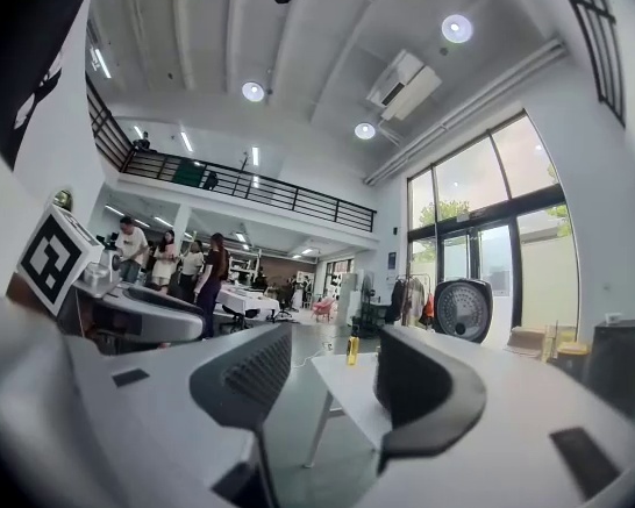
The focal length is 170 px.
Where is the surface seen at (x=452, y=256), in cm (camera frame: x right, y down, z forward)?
(276.1, 8.8, 299.0)

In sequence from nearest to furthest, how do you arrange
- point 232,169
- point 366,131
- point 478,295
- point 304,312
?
point 478,295, point 366,131, point 232,169, point 304,312

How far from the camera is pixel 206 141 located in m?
5.013

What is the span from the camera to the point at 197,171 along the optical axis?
13.524ft

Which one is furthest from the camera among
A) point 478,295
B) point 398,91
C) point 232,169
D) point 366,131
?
point 232,169

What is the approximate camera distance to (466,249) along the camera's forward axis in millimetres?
2706

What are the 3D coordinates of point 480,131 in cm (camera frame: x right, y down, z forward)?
(342.9, -256.6, 226.5)

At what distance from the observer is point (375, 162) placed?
5635 mm

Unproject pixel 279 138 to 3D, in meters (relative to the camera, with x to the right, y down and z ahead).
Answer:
(-1.249, -3.574, 4.809)

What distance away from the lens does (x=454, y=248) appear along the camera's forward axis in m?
2.982

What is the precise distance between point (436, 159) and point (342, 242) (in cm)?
341.2

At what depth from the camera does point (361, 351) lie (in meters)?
2.886

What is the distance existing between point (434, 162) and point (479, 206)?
6.137 feet

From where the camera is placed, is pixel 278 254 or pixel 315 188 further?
pixel 278 254

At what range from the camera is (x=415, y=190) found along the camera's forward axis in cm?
432.2

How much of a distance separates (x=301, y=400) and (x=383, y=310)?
10.509 ft

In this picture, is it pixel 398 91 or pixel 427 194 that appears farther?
pixel 427 194

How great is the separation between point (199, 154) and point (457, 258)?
29.473ft

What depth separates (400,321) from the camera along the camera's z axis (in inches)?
152.84

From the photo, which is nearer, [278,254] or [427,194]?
[427,194]

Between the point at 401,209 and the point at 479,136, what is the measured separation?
8.681 ft

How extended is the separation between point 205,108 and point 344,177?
16.986ft

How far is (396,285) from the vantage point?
148.11 inches
